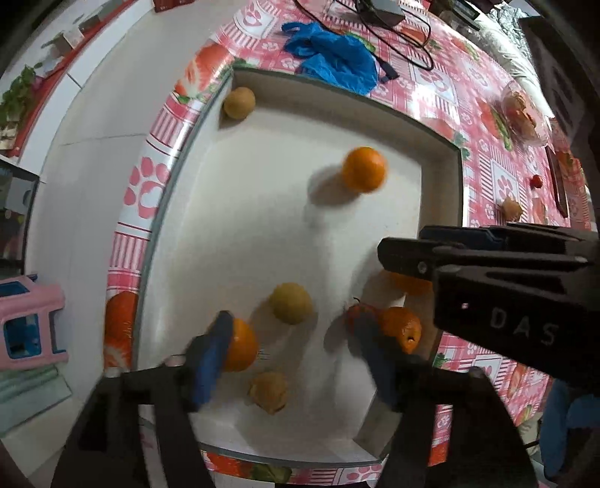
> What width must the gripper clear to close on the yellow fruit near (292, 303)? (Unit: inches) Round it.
1 in
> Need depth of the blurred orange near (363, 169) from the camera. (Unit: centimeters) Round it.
14 cm
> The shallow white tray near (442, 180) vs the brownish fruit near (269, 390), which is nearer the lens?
the brownish fruit
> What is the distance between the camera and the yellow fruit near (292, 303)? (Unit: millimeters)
137 mm
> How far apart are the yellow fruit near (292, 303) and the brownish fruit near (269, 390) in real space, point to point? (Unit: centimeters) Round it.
6 cm
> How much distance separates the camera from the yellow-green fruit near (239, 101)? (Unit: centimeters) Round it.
14 cm
